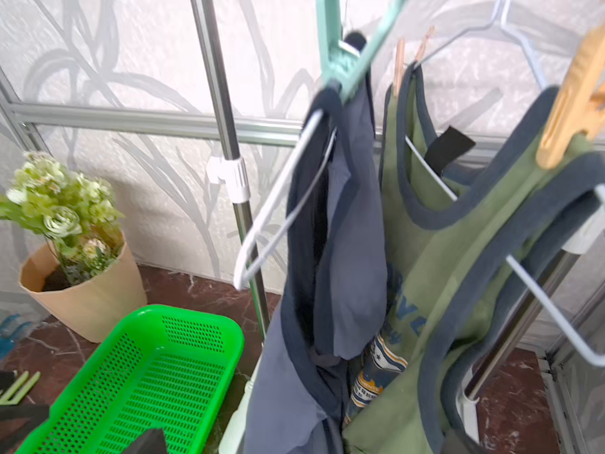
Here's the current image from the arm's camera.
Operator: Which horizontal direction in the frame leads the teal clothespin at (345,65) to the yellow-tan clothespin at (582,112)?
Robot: Right
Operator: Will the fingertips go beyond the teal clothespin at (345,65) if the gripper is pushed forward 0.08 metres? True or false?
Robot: False
